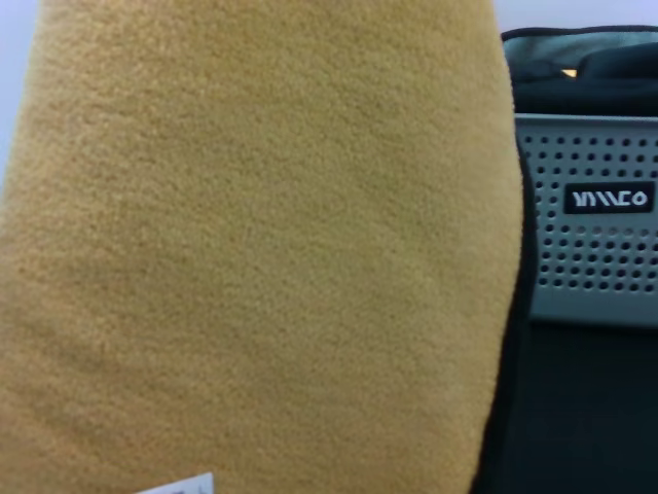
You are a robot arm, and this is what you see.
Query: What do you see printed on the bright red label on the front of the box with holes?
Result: The label on that box is black rather than red, and it has pale, stylised lettering on it.
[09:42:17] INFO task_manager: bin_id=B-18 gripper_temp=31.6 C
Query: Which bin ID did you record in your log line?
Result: The bin ID recorded in the log line is B-18.
Query: Less than 0.2 meters from the camera: is that where the surface at <611, 436> is? Format: JSON
Result: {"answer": false}
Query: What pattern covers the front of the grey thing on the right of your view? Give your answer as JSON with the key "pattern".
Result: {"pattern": "rows of small round holes"}
Query: Along the viewing direction, how far away is the perforated grey storage box at <587, 248> in meters? Format: JSON
Result: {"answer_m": 0.435}
Query: Estimate the camera's range to the surface at <615, 103>. I need it in meters. Format: JSON
Result: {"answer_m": 0.394}
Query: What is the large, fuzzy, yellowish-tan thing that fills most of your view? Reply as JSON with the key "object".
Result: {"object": "a piece of soft, fleecy fabric"}
